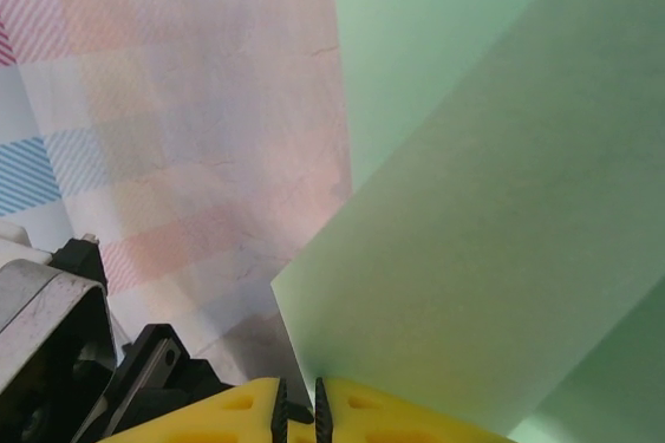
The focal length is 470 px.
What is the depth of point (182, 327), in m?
0.29
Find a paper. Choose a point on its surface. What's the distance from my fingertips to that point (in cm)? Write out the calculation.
Where the fingertips would meet: pixel (300, 401), depth ≈ 9.3 cm
Paper: pixel (504, 239), depth ≈ 7.0 cm
Ahead = object depth − fingertip depth = 7.0 − 9.3 = -2.3 cm
Right of the fingertips ≈ 3.1 cm
Down from the fingertips ≈ -3.3 cm
Distance = √(ahead² + right² + down²) = √((-2.3)² + 3.1² + (-3.3)²) = 5.1 cm
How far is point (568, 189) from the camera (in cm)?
6.4
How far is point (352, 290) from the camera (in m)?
0.09
